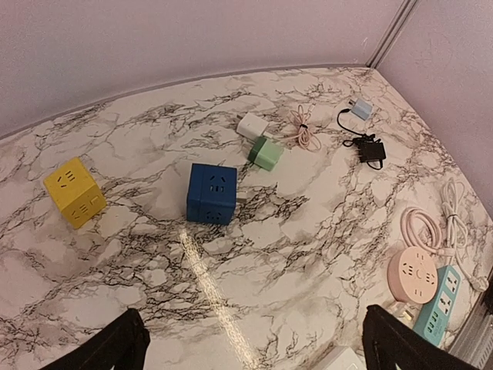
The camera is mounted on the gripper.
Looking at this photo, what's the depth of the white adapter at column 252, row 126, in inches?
Roughly 16.8in.
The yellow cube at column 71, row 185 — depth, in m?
It's roughly 0.268m from the lens.
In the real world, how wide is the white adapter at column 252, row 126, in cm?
The white adapter at column 252, row 126: about 4.3cm.
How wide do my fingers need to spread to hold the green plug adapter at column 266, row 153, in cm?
Approximately 4.3cm.
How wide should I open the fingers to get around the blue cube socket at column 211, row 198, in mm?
About 58mm.
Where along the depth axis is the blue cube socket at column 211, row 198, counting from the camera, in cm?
It's roughly 30.6cm from the lens.
